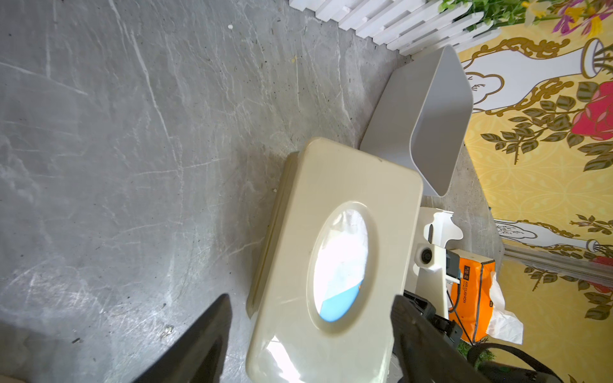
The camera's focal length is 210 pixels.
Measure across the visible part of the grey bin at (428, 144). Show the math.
Real span ≈ 14.7 cm
Edges: (381, 97), (465, 132)
Span in the image = √((465 − 381)² + (132 − 97)²) = 91 px
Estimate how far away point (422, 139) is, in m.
0.400
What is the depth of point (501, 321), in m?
0.428
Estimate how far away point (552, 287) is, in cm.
69.5
